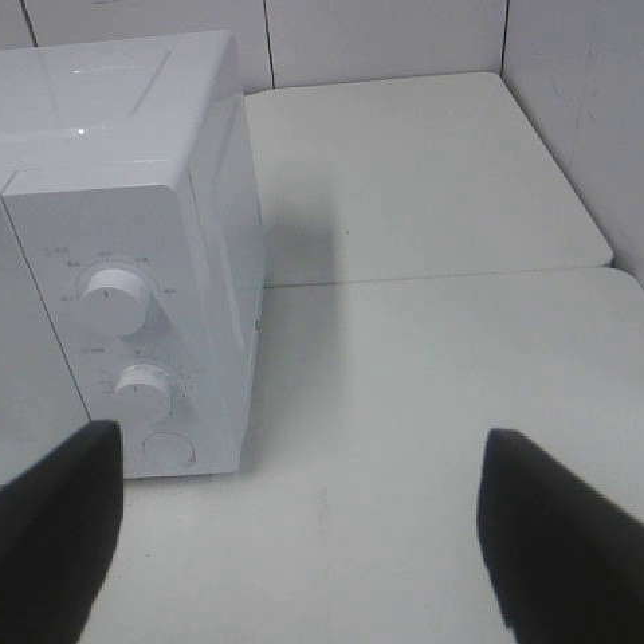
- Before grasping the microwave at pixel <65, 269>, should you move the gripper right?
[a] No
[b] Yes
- a
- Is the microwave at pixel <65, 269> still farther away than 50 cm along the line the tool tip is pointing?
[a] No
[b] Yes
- a
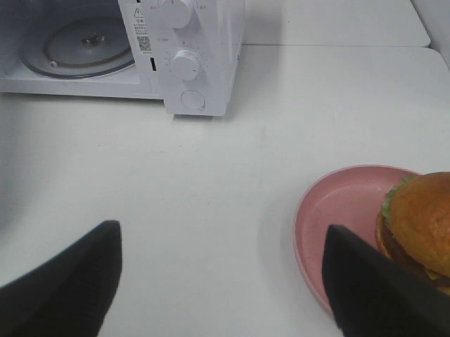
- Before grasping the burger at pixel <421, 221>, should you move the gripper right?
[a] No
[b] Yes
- b
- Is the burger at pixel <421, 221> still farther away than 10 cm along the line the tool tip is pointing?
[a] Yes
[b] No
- a
